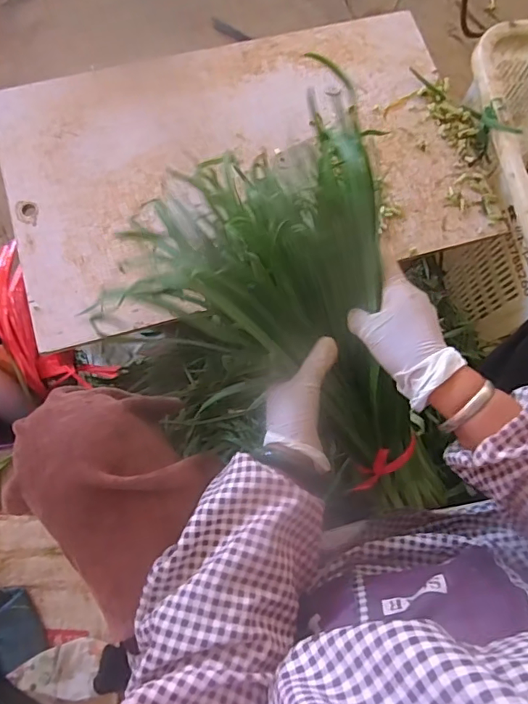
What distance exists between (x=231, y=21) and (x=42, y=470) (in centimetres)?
113.8

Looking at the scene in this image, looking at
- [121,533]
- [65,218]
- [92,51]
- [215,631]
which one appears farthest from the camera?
[92,51]

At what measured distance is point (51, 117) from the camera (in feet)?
2.311

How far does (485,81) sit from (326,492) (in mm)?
627

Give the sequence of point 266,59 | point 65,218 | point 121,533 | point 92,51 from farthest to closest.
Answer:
point 92,51 > point 266,59 > point 65,218 > point 121,533

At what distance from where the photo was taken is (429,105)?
0.743 m

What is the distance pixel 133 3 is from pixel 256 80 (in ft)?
2.067

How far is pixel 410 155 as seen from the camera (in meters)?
0.731

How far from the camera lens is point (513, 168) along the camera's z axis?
691 mm

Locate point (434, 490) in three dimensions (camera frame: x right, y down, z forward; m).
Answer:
(0.201, 0.164, 0.582)

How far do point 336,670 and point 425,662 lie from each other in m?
0.060

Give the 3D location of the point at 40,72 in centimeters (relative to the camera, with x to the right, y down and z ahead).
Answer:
(-50.3, -62.7, 108.4)

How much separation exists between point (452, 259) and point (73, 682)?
0.989m

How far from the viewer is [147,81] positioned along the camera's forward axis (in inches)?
28.01

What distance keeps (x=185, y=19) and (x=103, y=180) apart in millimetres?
683

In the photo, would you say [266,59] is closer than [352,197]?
No

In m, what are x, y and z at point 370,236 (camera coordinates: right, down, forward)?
(0.094, -0.102, 0.432)

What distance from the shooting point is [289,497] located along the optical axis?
0.399 metres

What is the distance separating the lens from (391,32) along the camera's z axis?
779 mm

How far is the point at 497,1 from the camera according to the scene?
120.9cm

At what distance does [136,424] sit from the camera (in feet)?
1.427

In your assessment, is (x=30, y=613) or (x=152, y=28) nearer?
(x=30, y=613)

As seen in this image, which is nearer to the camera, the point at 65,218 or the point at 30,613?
the point at 65,218
